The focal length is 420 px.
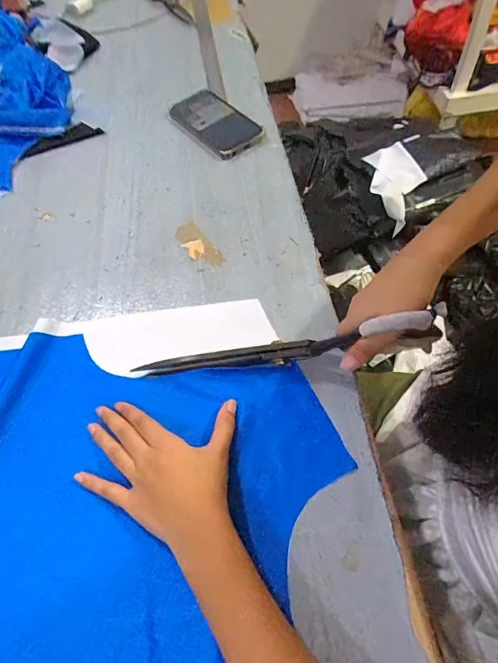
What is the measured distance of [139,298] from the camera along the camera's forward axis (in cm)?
49.1

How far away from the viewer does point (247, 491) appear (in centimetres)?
36.0

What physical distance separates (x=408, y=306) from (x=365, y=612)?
0.768 feet

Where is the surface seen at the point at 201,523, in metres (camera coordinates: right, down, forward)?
(-0.035, 0.142, 0.307)

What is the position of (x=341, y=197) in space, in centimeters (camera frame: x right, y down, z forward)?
(22.5, -32.7, 101.4)

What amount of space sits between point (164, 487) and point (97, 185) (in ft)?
1.51

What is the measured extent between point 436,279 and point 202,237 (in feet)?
0.99

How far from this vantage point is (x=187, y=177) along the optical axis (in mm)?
604

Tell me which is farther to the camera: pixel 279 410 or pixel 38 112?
pixel 38 112

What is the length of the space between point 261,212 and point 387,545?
1.348 ft

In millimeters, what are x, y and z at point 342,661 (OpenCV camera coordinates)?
(65, 231, 292)

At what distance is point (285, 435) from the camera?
0.39 metres

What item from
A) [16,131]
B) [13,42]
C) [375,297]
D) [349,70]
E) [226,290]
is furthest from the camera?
[349,70]

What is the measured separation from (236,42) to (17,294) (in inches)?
26.77

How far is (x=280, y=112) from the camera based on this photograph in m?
1.85

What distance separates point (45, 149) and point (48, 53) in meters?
0.31

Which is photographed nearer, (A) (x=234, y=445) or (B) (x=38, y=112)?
(A) (x=234, y=445)

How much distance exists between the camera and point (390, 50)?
5.505 ft

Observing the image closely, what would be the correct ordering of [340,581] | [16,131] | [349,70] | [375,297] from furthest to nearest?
[349,70]
[16,131]
[375,297]
[340,581]

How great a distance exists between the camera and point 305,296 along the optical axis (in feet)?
1.53

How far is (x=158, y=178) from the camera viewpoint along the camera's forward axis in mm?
604

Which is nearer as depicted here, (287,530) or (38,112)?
(287,530)

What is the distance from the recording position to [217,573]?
28.5 centimetres
